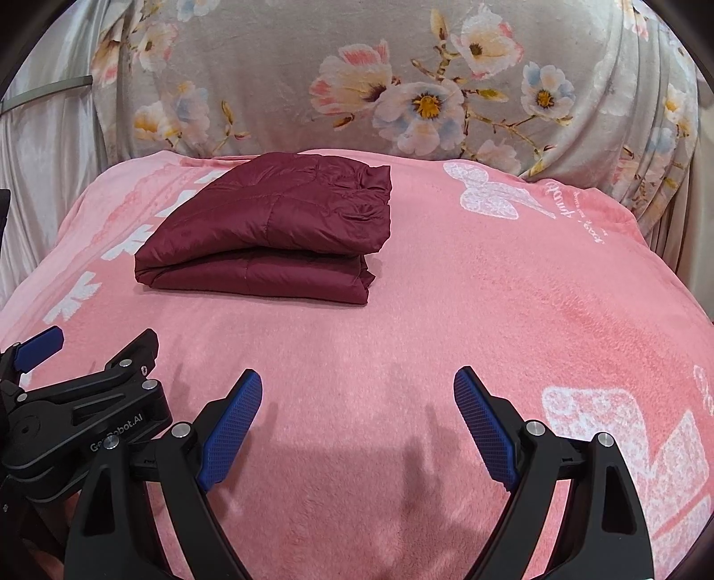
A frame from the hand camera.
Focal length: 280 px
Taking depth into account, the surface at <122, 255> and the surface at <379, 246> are three hundred ninety-three millimetres apart.
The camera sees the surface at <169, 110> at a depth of four hundred seventy-two millimetres.
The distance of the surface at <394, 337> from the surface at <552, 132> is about seven hundred six millimetres.
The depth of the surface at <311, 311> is two hundred eighteen millimetres.
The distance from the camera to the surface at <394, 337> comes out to one hundred ninety-seven millimetres.
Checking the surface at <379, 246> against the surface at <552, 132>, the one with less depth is the surface at <379, 246>.
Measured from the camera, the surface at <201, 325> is two hundred two millimetres away.
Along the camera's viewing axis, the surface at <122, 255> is three hundred six millimetres out.
